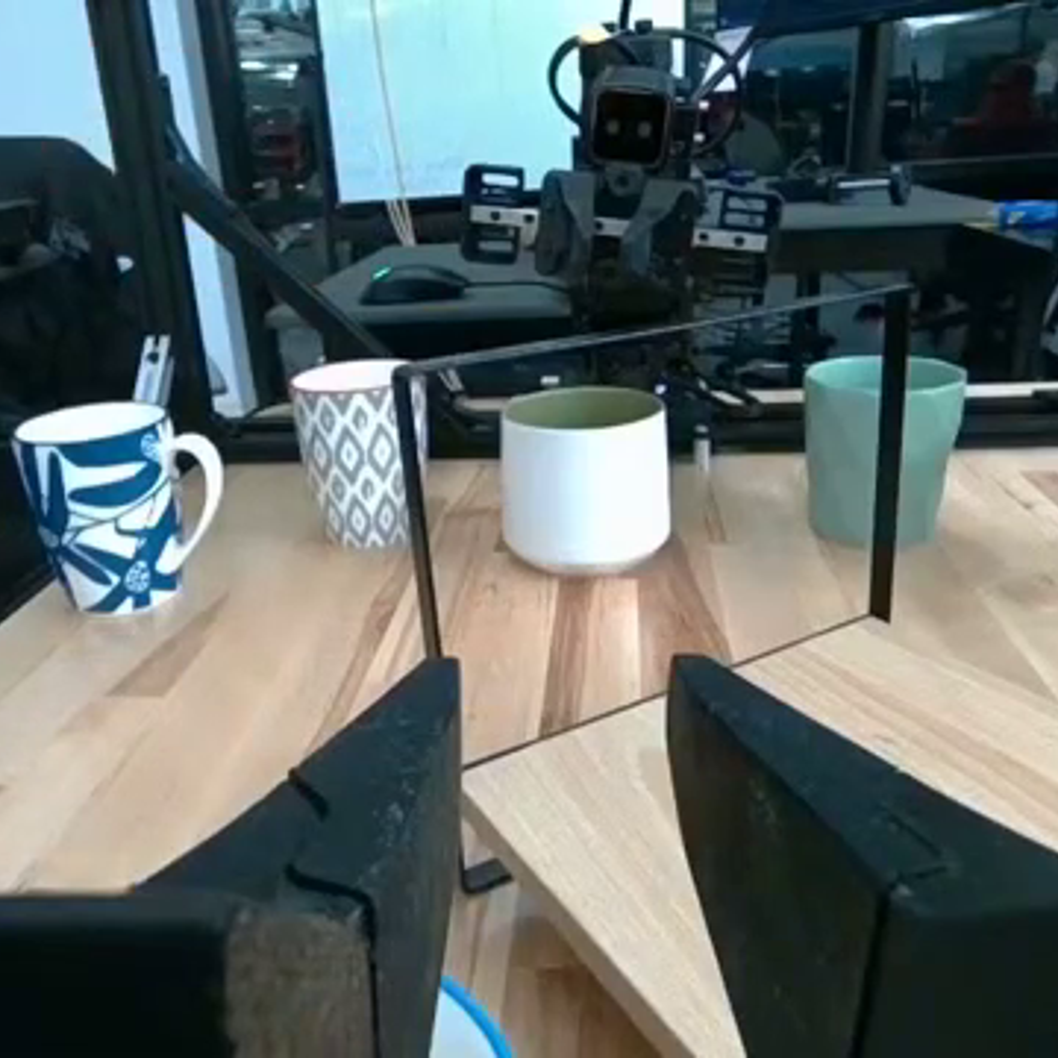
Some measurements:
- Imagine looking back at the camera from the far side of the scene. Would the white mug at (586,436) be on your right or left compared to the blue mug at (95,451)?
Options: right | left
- left
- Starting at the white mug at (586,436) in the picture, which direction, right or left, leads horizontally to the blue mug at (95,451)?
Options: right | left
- left
